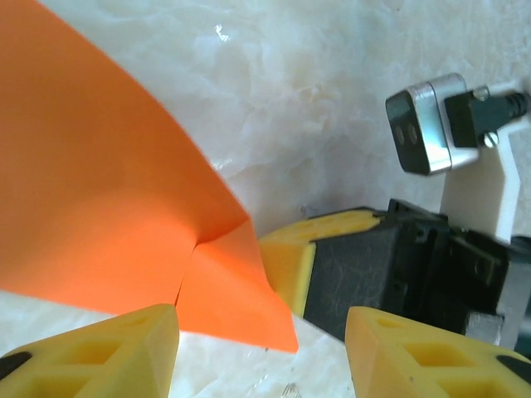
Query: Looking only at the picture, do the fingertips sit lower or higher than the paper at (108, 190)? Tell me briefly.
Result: The fingertips are lower in the picture.
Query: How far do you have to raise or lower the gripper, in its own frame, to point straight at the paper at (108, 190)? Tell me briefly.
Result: 0.02 metres up.
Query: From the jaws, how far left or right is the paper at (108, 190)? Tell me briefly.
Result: Estimate: 0.06 metres to the left.
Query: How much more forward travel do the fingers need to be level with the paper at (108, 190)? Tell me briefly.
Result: The paper at (108, 190): 0.05 metres.
